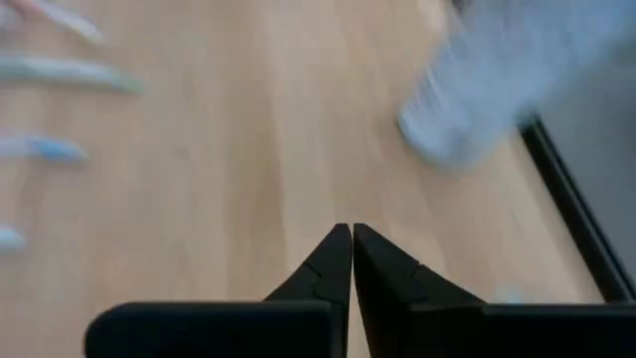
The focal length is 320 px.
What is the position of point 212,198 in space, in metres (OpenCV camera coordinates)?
(-0.090, 0.015, 0.270)

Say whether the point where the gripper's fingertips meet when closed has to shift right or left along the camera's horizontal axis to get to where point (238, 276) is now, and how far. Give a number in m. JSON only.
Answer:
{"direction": "left", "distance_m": 0.071}

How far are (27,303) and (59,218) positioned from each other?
60 mm

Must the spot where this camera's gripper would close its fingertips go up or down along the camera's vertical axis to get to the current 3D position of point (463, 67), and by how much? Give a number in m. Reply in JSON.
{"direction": "up", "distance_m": 0.108}

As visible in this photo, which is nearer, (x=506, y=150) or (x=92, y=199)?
(x=92, y=199)

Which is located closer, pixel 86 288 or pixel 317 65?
pixel 86 288

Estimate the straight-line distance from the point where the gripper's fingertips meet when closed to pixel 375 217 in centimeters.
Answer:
19.1

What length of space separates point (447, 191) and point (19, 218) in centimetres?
36.2

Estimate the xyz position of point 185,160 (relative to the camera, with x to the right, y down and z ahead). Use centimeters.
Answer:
(-11.7, -1.7, 28.1)

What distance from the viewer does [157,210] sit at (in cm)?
25.5

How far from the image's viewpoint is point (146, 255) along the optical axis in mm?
238

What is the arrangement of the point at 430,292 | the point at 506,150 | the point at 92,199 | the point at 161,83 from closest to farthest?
the point at 430,292, the point at 92,199, the point at 161,83, the point at 506,150

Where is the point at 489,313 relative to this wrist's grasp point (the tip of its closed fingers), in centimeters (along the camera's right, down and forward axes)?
(0.8, -0.4, -7.4)

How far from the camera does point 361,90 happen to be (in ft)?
1.219

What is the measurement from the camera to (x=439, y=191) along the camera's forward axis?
325 mm

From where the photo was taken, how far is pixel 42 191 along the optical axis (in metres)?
0.243

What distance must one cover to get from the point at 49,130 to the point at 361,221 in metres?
0.277

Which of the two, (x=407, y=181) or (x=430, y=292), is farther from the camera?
(x=407, y=181)

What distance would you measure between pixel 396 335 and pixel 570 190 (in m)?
0.371

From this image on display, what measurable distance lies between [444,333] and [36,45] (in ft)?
1.372

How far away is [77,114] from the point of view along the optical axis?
279mm

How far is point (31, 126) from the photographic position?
265 mm

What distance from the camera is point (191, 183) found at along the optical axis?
273mm

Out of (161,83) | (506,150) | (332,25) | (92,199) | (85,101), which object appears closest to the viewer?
(92,199)

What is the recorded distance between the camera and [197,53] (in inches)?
13.60

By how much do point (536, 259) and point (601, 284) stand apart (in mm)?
65

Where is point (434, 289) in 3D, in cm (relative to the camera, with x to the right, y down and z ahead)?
(2.2, 2.1, 6.2)
